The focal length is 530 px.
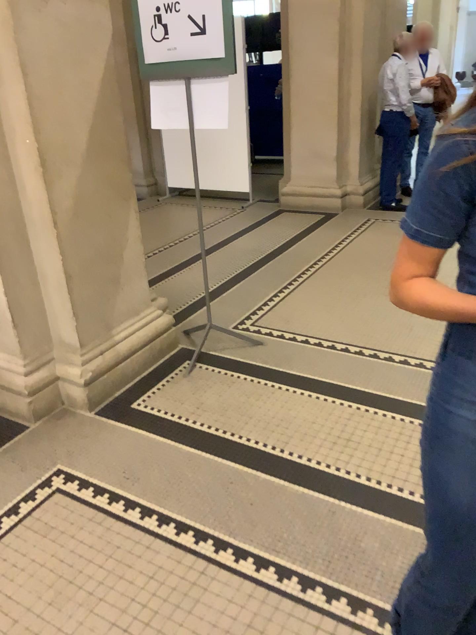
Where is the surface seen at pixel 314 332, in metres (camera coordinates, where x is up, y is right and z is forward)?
(-0.10, 0.45, 3.15)

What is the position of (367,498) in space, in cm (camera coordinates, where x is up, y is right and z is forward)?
(-66, 46, 193)

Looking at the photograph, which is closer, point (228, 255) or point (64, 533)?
point (64, 533)

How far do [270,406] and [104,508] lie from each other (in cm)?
90

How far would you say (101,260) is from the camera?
257 centimetres

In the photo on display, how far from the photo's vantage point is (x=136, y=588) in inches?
64.8

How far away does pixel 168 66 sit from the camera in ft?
7.99

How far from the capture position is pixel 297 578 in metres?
1.64

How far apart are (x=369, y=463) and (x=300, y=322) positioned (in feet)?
4.32

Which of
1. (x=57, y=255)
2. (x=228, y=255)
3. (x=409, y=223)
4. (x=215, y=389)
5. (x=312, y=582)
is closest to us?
(x=409, y=223)

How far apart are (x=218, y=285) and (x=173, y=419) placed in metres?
1.62

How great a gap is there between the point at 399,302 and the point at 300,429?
1464 millimetres

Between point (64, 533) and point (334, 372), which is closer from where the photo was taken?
point (64, 533)

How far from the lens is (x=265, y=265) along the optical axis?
425 cm

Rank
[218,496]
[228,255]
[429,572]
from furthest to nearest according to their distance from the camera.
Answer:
[228,255] → [218,496] → [429,572]

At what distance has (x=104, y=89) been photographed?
238 centimetres

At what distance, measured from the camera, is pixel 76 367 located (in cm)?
251

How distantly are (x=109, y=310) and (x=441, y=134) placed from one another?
208 cm

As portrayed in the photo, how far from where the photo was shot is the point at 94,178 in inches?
95.6

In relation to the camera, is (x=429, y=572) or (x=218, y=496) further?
(x=218, y=496)

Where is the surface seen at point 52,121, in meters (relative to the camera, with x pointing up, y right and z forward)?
(0.80, -0.77, 2.18)

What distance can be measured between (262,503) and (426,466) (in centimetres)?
105

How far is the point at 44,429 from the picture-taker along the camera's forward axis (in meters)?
2.45
